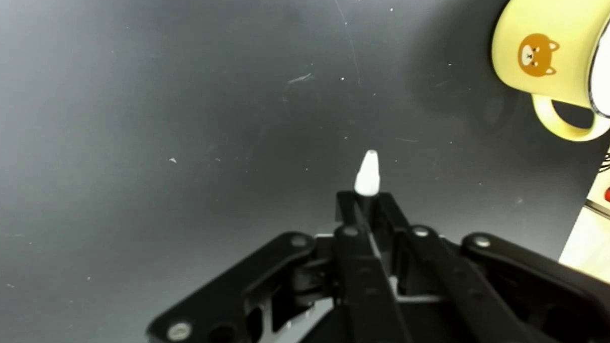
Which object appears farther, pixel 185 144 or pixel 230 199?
pixel 230 199

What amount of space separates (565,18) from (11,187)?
0.354 m

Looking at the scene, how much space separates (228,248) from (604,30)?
28.1 centimetres

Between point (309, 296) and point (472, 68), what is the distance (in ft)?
0.846

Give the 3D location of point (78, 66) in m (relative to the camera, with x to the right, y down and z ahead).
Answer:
(-0.122, -0.057, 0.199)

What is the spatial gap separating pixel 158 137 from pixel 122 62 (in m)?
0.047

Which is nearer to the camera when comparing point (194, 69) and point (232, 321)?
point (232, 321)

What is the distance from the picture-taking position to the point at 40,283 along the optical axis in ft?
0.786

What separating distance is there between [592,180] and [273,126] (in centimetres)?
40.3

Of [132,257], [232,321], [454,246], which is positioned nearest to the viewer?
[232,321]

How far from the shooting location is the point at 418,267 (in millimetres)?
111

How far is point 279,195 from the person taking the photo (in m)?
0.282

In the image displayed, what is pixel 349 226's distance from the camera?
131 millimetres

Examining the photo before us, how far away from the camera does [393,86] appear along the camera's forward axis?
0.281 metres

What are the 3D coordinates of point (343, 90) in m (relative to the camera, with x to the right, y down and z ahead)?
(0.028, -0.058, 0.267)

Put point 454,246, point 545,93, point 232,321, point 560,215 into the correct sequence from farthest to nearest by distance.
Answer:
point 560,215
point 545,93
point 454,246
point 232,321

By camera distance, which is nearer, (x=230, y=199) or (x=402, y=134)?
(x=230, y=199)

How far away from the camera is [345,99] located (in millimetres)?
270

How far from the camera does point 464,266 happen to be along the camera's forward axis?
101 millimetres

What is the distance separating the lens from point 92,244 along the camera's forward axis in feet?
0.794

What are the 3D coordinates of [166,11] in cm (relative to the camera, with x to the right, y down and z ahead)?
(-7.7, -8.9, 20.4)

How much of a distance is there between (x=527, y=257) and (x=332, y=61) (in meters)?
0.181

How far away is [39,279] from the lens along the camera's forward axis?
0.238 m
